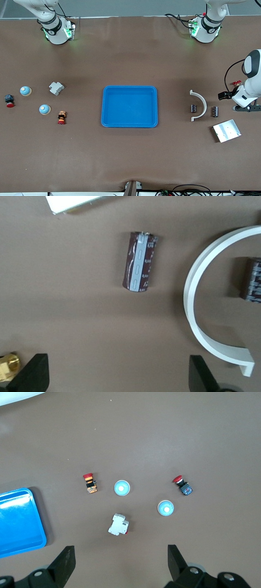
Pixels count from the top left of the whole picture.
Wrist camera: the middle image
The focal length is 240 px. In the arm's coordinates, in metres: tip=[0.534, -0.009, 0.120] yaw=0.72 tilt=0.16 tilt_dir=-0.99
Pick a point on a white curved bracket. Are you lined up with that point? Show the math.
White curved bracket: at (196, 281)
Where the gripper would land: (127, 301)
Offset right in the image ≈ 0.076 m
Offset up in the image ≈ 0.032 m
Image right, in the arm's axes = (cos(yaw), sin(yaw)) = (cos(0.72), sin(0.72)) = (0.752, 0.659)
Image up, in the arm's axes = (-sin(yaw), cos(yaw)) = (-0.659, 0.752)
Move = offset right × image right + offset up × image up = 0.076 × (0.752, 0.659) + 0.032 × (-0.659, 0.752) = (0.036, 0.074) m
New position = tip + move = (0.534, -0.009) + (0.036, 0.074) = (0.570, 0.065) m
Distance to move = √(0.036² + 0.074²) = 0.082 m
Lined up (within 0.02 m)? 0.082 ≥ 0.02, so no
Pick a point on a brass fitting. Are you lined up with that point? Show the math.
Brass fitting: at (2, 365)
Where the gripper would land: (127, 301)
Offset right in the image ≈ -0.160 m
Offset up in the image ≈ -0.079 m
Image right, in the arm's axes = (cos(yaw), sin(yaw)) = (cos(0.72), sin(0.72)) = (0.752, 0.659)
Image up, in the arm's axes = (-sin(yaw), cos(yaw)) = (-0.659, 0.752)
Move = offset right × image right + offset up × image up = -0.160 × (0.752, 0.659) + (-0.079) × (-0.659, 0.752) = (-0.068, -0.165) m
New position = tip + move = (0.534, -0.009) + (-0.068, -0.165) = (0.466, -0.174) m
Distance to move = √((-0.068)² + (-0.165)²) = 0.178 m
Lined up (within 0.02 m)? 0.178 ≥ 0.02, so no
